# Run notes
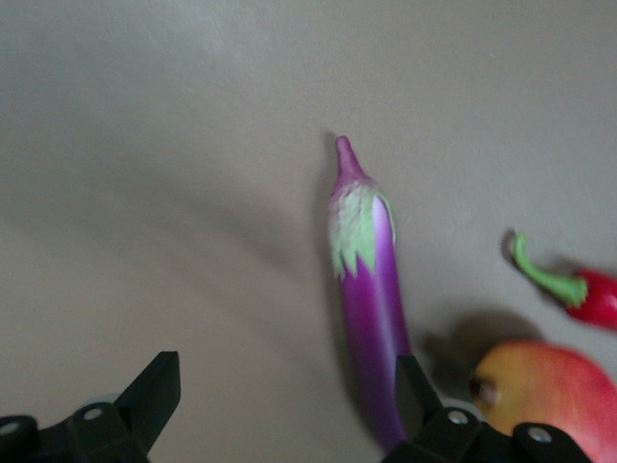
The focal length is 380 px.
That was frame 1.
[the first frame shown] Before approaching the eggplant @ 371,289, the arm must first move 4 centimeters right and 3 centimeters up.
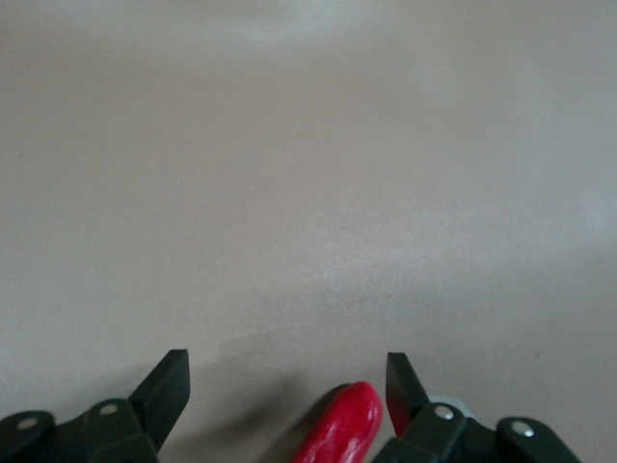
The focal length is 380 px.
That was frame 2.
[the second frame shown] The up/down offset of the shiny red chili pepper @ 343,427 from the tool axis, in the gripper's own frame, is 3 centimeters down.
